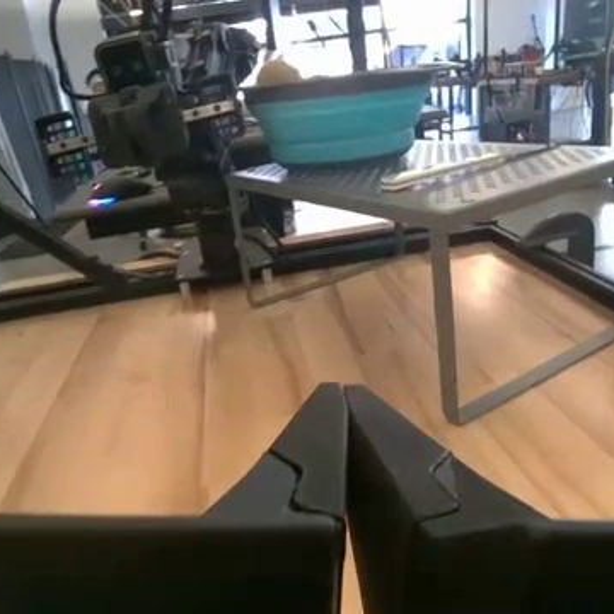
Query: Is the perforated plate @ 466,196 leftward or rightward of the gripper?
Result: Right.
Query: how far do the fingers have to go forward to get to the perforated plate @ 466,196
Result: 26.5 centimeters.
